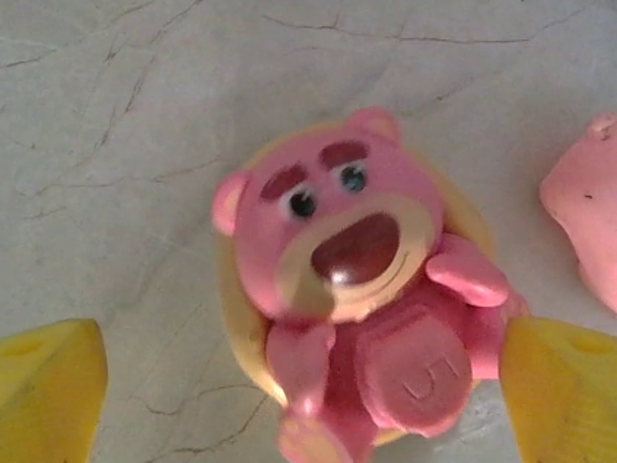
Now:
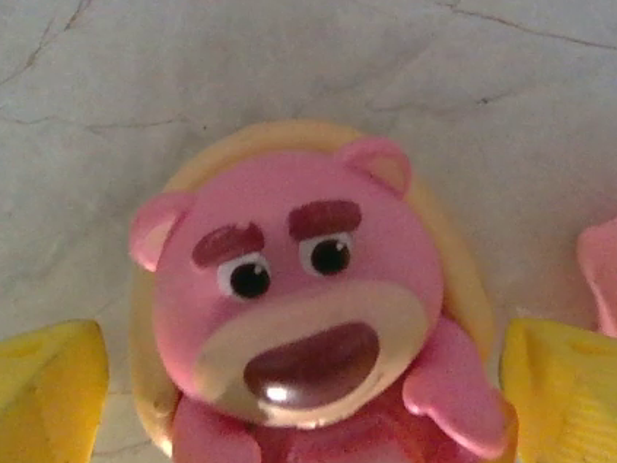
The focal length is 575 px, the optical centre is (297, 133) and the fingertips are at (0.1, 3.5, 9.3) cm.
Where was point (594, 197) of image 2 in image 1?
[543, 153]
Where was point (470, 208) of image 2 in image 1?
[450, 180]
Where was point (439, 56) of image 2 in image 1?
[397, 73]
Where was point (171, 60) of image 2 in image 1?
[204, 118]
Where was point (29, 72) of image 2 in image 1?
[104, 147]
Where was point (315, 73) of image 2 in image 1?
[310, 105]
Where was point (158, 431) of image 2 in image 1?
[255, 367]
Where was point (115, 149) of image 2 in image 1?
[175, 192]
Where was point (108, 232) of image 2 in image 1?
[180, 256]
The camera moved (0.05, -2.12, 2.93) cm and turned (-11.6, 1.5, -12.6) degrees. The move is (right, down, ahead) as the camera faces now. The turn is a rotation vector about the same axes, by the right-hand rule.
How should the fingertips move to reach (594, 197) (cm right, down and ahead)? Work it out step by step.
Match in image 1: (543, 153)
Lens distortion: small
Without the rotation = (543, 153) rotated by (11.6, -1.5, 12.6) degrees = (529, 89)
Shift in y = 89 - 197 = -108 px
Pixels from centre = 89 - 133 = -44 px
Depth = (focal length × move down - pixels from centre × move ahead) / shift = (575 × (-2.12) - (-44) × 2.93) / (-108) = (-1219 - (-128.92)) / (-108) = -1090.08 / (-108) = 10.1 cm
Right of the camera = (x - centre x) × depth / focal length = (594 - 297) × 10.1 / 575 = 5.2 cm
Down from the camera = (y - centre y) × depth / focal length = (197 - 133) × 10.1 / 575 = 1.1 cm
From the fingertips = (right, down, depth) - fingertips = (5.2, 1.1, 10.1) - (0.1, 3.5, 9.3) = (5.1, -2.4, 0.8) cm
Would the fingertips close on that exact spot? no
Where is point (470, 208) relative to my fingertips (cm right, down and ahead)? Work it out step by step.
Match in image 1: (450, 180)
Lens distortion: small
Without the rotation = (450, 180) rotated by (11.6, -1.5, 12.6) degrees = (433, 95)
Shift in y = 95 - 208 = -113 px
Pixels from centre = 95 - 133 = -38 px
Depth = (focal length × move down - pixels from centre × move ahead) / shift = (575 × (-2.12) - (-38) × 2.93) / (-113) = (-1219 - (-111.34)) / (-113) = -1107.66 / (-113) = 9.8 cm
Right of the camera = (x - centre x) × depth / focal length = (470 - 297) × 9.8 / 575 = 2.9 cm
Down from the camera = (y - centre y) × depth / focal length = (208 - 133) × 9.8 / 575 = 1.3 cm
From the fingertips = (right, down, depth) - fingertips = (2.9, 1.3, 9.8) - (0.1, 3.5, 9.3) = (2.8, -2.2, 0.5) cm
Would the fingertips close on that exact spot? maybe
